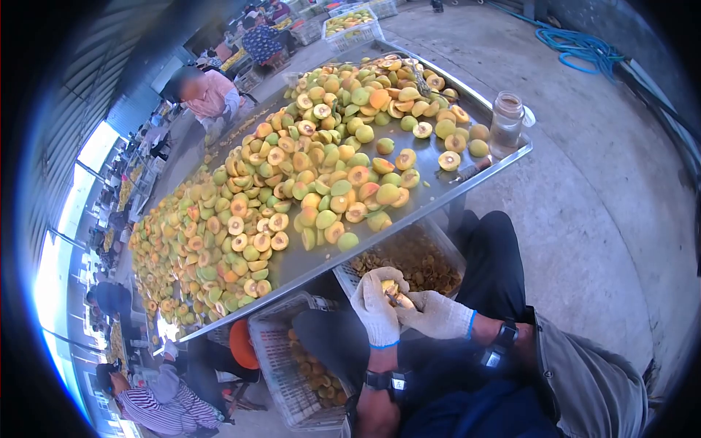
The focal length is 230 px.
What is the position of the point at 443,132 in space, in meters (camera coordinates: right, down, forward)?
(0.220, -0.285, 0.621)

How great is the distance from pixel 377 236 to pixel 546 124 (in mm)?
1403

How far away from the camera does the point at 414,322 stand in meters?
0.331

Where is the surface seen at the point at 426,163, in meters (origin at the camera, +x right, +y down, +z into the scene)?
(0.167, -0.186, 0.642)

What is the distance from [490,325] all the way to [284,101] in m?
1.389

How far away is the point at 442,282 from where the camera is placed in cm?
76.4

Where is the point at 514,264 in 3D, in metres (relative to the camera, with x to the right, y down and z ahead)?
(0.307, 0.083, 0.406)

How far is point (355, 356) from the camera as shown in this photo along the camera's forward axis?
46.6 centimetres

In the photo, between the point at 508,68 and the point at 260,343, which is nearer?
the point at 260,343

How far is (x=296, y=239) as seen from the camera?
0.693 m

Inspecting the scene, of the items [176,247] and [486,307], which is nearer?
[486,307]

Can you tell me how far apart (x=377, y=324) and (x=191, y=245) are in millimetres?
731

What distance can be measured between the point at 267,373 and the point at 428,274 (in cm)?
75.3

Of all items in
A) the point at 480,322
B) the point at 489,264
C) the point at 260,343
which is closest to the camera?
the point at 480,322

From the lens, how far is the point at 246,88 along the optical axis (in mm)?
2379

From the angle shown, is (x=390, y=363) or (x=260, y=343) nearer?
(x=390, y=363)

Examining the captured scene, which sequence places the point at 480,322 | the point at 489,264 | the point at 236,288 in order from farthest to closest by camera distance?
the point at 236,288, the point at 489,264, the point at 480,322

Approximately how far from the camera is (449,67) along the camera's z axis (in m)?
1.393

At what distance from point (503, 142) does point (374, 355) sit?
61.0cm

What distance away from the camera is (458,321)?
0.320 metres

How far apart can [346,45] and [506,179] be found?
1238 millimetres

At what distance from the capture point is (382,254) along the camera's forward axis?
949mm

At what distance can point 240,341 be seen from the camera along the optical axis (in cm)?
81.0
